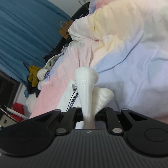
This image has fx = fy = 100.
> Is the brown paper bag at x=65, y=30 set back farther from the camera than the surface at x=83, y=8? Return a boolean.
true
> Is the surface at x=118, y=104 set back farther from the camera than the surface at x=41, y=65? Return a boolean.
false
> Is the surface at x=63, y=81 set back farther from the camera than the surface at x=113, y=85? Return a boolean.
true
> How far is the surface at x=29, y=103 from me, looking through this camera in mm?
Relative to the camera, the surface at x=29, y=103 sits at a depth of 1133 millimeters.
